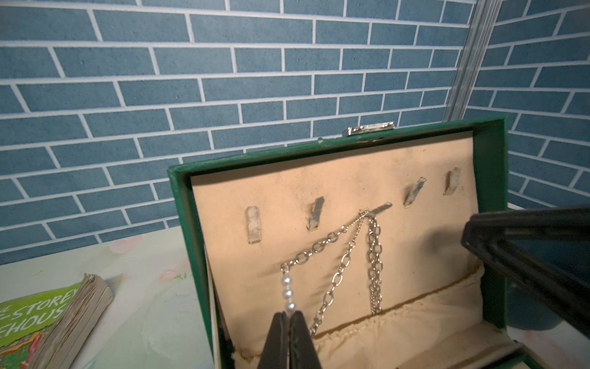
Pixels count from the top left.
Give the depth of the point at (406, 204) relative to the camera. (in centimeters) -> 15.5
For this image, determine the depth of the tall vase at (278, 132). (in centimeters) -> not found
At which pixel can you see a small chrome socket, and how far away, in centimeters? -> small chrome socket not found
